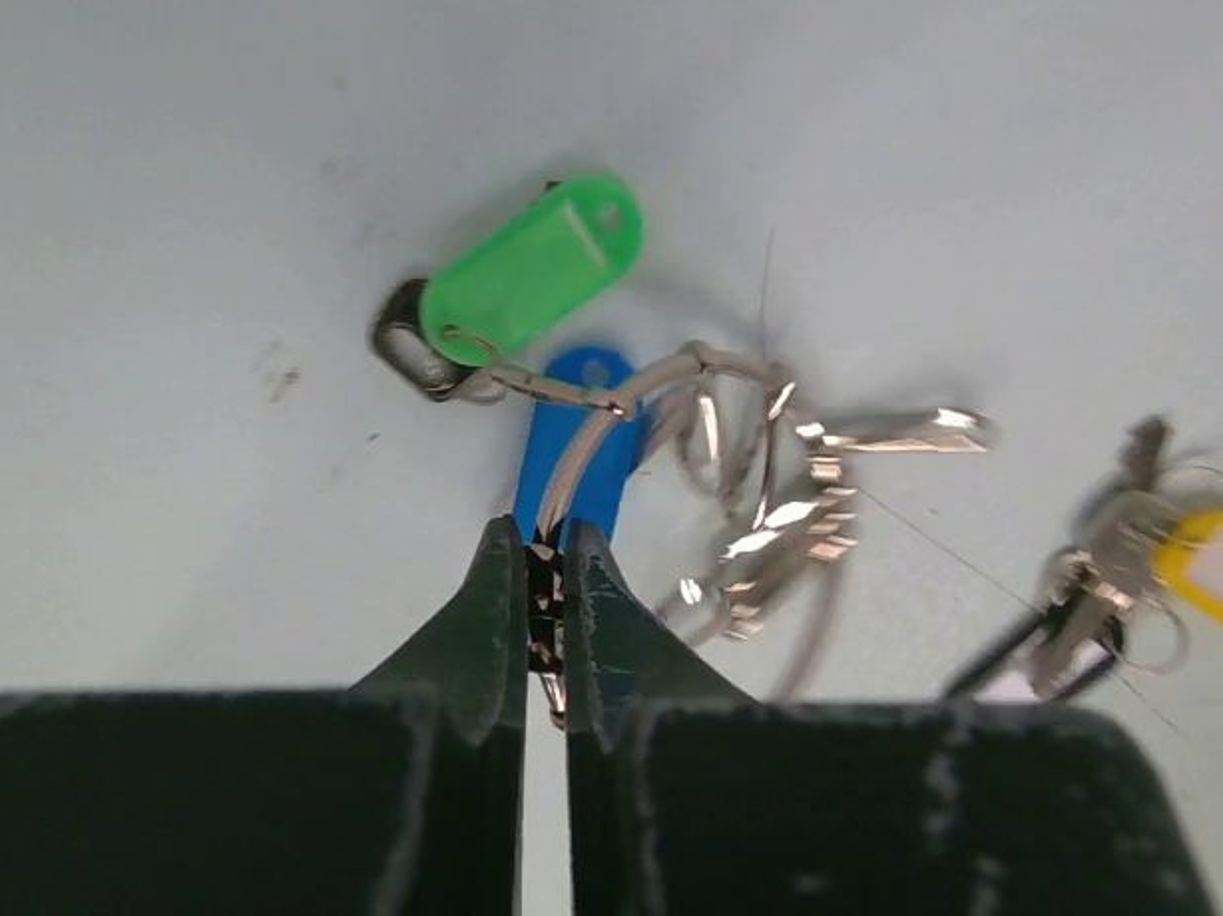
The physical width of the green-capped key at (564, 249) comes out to 2 centimetres.
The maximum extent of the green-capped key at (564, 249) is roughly 5 centimetres.
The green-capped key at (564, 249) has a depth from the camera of 17 centimetres.
